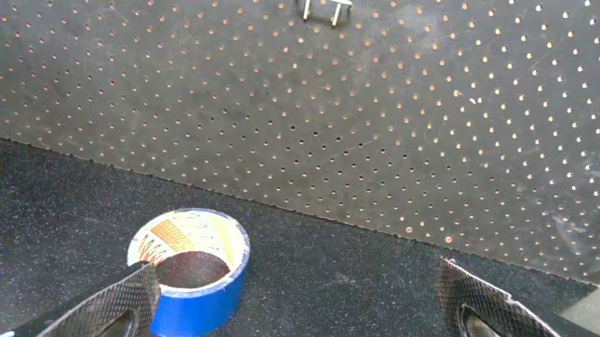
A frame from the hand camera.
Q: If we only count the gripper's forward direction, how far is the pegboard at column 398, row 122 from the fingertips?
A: 24.4 centimetres
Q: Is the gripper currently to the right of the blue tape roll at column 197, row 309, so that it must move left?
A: yes
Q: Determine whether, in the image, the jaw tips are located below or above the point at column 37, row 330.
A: above
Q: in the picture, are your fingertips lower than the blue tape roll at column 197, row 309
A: no
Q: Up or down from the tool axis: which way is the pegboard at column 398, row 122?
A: down
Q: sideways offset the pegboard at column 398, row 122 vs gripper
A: 10.3 centimetres to the right
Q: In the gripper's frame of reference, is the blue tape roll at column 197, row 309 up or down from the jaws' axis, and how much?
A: 10.8 centimetres down
